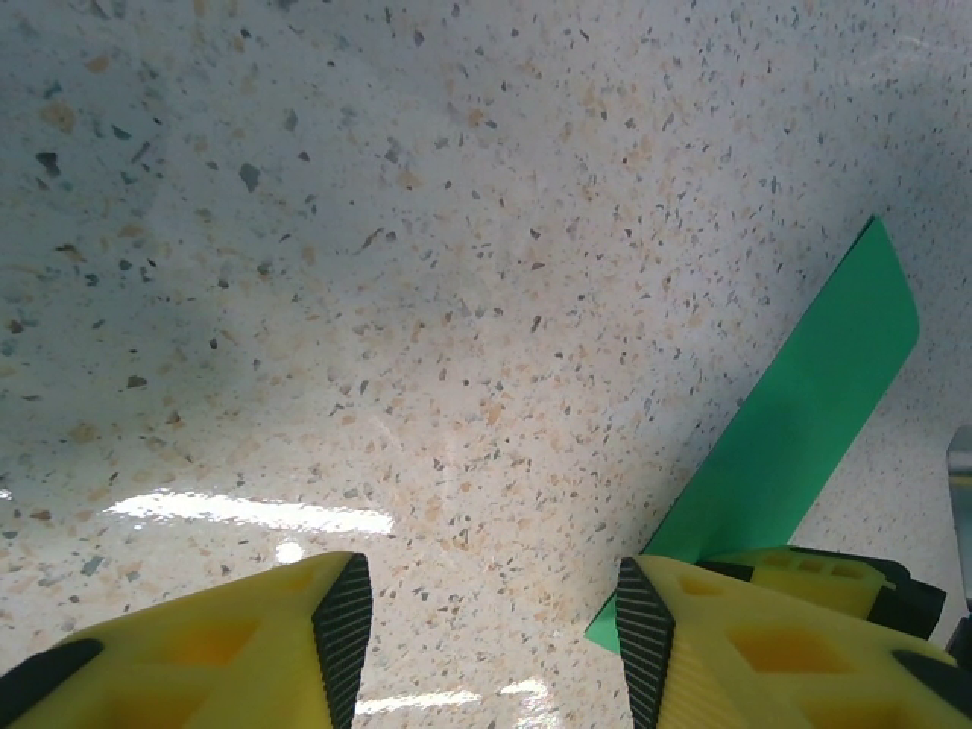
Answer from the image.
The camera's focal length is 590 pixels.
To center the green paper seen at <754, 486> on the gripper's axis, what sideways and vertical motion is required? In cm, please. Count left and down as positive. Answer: (-10.4, 7.8)
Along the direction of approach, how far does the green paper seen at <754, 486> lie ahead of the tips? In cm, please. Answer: 12.2
